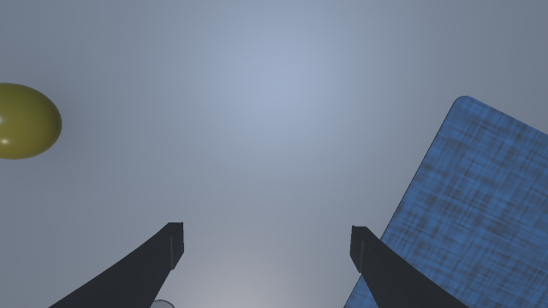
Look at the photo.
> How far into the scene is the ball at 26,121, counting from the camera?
0.152 m
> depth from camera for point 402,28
0.184 m
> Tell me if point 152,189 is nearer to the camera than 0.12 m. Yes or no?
no
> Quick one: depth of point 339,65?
0.186 m
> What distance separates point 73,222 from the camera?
0.199 m
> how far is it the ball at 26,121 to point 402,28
0.236 m
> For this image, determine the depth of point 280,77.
0.187 m
